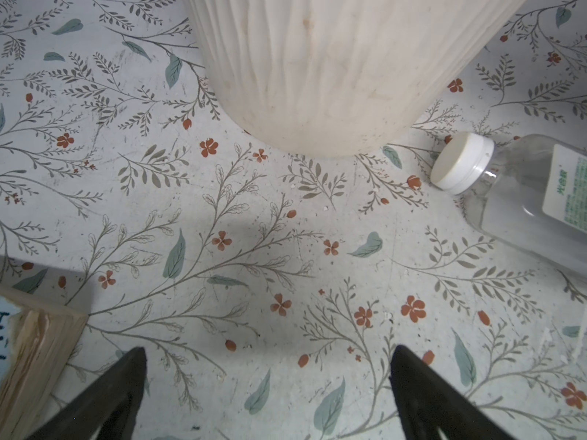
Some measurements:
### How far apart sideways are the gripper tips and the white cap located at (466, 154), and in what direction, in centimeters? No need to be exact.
13 right

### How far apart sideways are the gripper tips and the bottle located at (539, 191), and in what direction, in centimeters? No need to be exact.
17 right

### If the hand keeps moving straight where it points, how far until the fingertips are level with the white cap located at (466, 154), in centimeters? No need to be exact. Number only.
10

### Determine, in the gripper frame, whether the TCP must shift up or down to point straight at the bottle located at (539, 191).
up

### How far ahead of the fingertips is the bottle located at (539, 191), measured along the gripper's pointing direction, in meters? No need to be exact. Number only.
0.08

